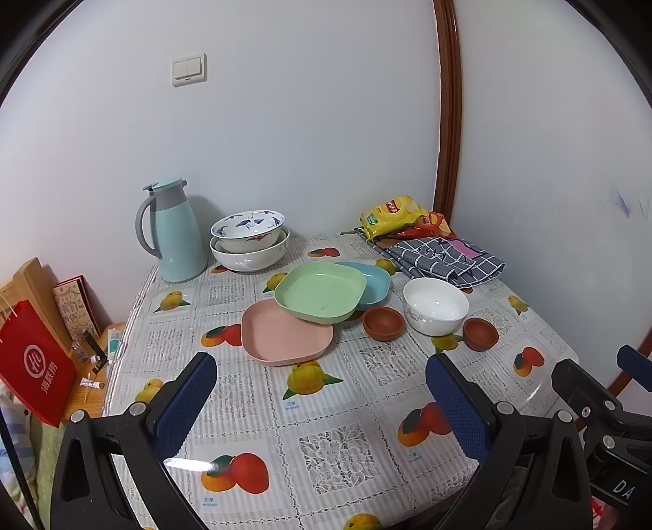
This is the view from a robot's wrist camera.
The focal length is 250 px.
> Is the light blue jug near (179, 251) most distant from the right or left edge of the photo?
right
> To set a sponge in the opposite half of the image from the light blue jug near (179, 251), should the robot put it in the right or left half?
right
